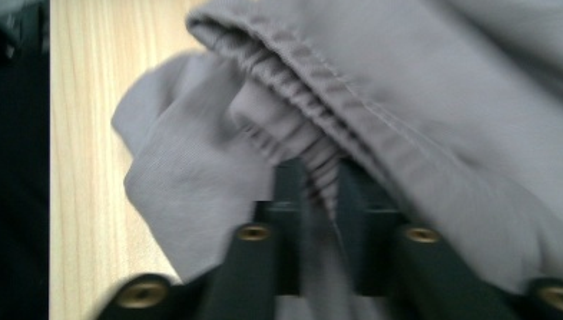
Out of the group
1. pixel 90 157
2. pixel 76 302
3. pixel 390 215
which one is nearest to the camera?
pixel 390 215

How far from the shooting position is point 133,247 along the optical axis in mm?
133

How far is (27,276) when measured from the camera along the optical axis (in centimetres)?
21.9

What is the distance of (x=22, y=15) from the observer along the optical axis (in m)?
1.215

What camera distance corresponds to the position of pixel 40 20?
46.29 inches

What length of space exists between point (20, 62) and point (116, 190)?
0.237 metres

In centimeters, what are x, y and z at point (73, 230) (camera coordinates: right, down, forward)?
(-9.1, 3.1, 13.8)

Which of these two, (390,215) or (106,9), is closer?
(390,215)

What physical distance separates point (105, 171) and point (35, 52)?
22.7 cm

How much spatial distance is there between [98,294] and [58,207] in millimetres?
46

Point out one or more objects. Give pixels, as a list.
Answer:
- gathered elastic hem (300, 96)

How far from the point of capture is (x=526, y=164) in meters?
0.123

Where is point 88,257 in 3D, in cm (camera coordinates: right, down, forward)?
(-8.2, 4.1, 13.3)

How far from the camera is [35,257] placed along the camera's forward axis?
0.224 meters

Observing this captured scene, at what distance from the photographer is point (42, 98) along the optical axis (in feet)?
0.868

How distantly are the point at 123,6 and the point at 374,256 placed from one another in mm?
201

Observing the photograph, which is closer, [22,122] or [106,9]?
[106,9]

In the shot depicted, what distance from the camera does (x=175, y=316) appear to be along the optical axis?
0.053 metres
